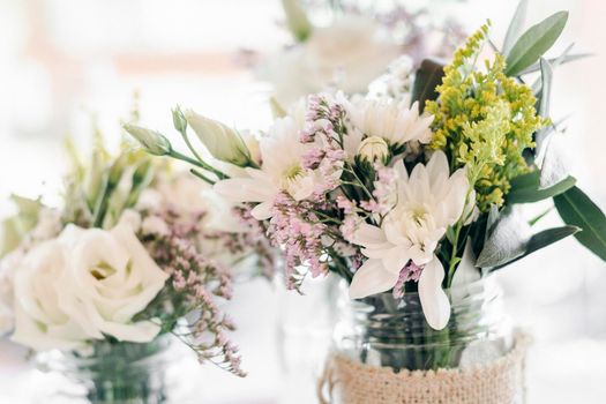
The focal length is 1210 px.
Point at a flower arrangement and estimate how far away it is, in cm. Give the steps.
Location: (411, 173)
Edge pixels: (148, 149), (553, 152)
Size in the image = √((553 - 148)² + (152 - 149)²) = 405 px
True size ≈ 17.4 cm
Distance from the camera = focal length × true size / size in the image = 1210 × 17.4 / 405 = 52.0 cm
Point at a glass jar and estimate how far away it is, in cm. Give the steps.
Location: (414, 337)
Edge pixels: (336, 335), (509, 326)
Size in the image = √((509 - 336)² + (335 - 326)²) = 173 px
True size ≈ 8.0 cm
Distance from the camera = focal length × true size / size in the image = 1210 × 8.0 / 173 = 56.0 cm
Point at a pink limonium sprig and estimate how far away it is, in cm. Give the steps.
Location: (192, 287)
Edge pixels: (162, 211), (236, 374)
Size in the image = √((236 - 162)² + (374 - 211)²) = 179 px
True size ≈ 8.9 cm
Distance from the camera = focal length × true size / size in the image = 1210 × 8.9 / 179 = 60.2 cm
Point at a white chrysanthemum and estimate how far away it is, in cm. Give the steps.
Location: (414, 234)
Edge pixels: (387, 290), (442, 154)
Size in the image = √((442 - 387)² + (290 - 154)²) = 147 px
True size ≈ 6.2 cm
Distance from the camera = focal length × true size / size in the image = 1210 × 6.2 / 147 = 51.0 cm
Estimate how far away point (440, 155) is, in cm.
52.4
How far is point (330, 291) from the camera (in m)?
0.703
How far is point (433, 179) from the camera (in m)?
0.525
